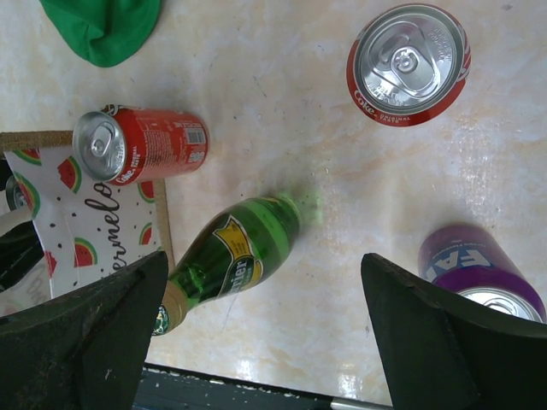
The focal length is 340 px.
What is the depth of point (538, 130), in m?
0.252
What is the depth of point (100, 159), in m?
0.259
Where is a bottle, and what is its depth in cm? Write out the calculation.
Pixel: (248, 241)
Edge pixels: (202, 229), (236, 292)
Apparent span = sqrt((236 - 202)^2 + (292 - 229)^2) = 72 px
True span ≈ 5.0 cm
Depth = focal length * true span / apparent span = 340 * 5.0 / 72 = 23.6 cm
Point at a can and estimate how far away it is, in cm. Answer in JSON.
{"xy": [124, 145], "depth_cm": 24.9}
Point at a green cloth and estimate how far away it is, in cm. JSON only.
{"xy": [105, 32], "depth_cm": 34.6}
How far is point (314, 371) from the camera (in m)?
0.365
